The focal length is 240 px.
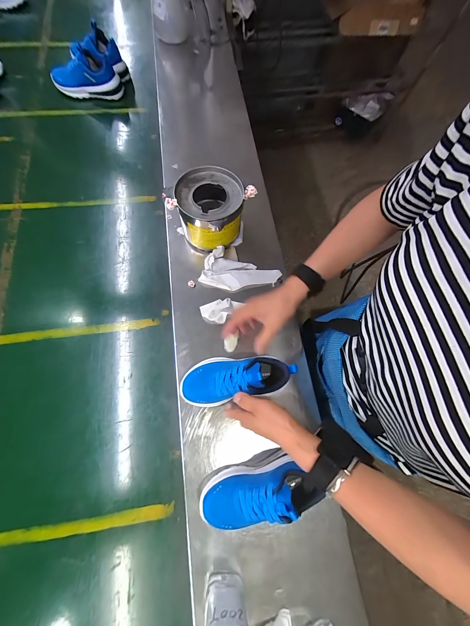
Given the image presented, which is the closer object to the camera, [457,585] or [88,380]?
[457,585]

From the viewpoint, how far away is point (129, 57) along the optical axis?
2.782ft

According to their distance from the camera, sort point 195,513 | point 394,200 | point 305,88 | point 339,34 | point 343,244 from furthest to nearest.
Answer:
point 305,88, point 339,34, point 195,513, point 343,244, point 394,200

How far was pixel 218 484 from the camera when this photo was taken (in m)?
0.394

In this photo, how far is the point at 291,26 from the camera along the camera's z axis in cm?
104.3

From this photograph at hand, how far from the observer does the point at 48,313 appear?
517 millimetres

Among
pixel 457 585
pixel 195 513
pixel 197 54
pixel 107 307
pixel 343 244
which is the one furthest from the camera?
pixel 197 54

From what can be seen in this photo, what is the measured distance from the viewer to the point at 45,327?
512mm

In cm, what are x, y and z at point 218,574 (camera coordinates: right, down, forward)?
(-2.6, 40.7, 38.4)

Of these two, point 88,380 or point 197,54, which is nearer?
point 88,380

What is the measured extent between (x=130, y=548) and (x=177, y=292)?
460mm

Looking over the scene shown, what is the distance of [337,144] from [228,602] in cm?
207.3

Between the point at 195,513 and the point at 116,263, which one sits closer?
the point at 195,513

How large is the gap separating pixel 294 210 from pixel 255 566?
5.215 ft

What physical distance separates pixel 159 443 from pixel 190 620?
10.27 inches

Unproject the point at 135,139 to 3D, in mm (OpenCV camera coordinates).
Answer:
(-297, -519, 695)

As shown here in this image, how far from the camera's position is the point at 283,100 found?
1339 mm

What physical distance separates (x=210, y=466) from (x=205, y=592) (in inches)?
6.34

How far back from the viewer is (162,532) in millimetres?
422

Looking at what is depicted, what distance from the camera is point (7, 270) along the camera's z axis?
0.541m

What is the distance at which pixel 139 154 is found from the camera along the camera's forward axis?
0.677m

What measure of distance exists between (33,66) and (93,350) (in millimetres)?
1017

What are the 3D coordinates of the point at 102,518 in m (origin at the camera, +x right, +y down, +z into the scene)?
(-0.230, 0.353, 0.421)
